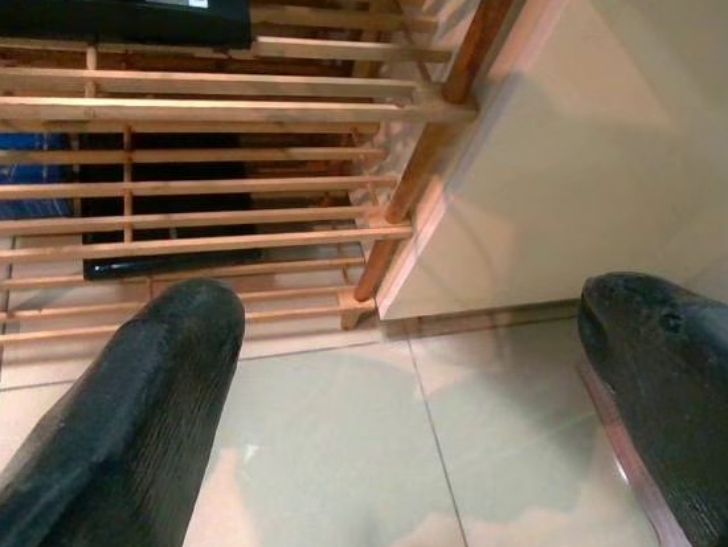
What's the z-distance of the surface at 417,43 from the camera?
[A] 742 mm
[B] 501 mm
B
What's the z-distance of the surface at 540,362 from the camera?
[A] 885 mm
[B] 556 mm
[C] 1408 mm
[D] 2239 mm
A
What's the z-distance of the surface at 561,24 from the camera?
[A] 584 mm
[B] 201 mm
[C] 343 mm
C
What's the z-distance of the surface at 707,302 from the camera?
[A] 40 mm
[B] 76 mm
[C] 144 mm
B
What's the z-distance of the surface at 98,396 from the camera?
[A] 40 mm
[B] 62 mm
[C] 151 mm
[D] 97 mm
B
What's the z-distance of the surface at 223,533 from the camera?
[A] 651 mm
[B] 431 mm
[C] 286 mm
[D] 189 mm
A
